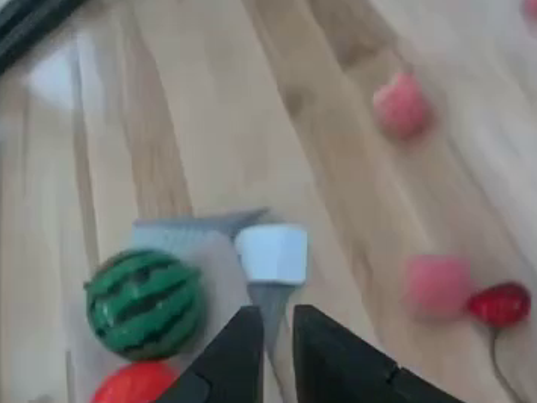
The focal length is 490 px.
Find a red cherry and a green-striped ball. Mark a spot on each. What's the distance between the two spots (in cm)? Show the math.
Red cherry: pixel (498, 305), depth ≈ 21.1 cm
Green-striped ball: pixel (145, 294), depth ≈ 23.9 cm
Difference across the image ≈ 15.7 cm
Depth difference = 23.9 - 21.1 = 2.8 cm
Distance = sqrt(difference across the image^2 + depth difference^2) = sqrt(15.7^2 + 2.8^2) = 15.9 cm
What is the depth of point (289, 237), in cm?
28.9
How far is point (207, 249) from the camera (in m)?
0.29
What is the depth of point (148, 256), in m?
0.26
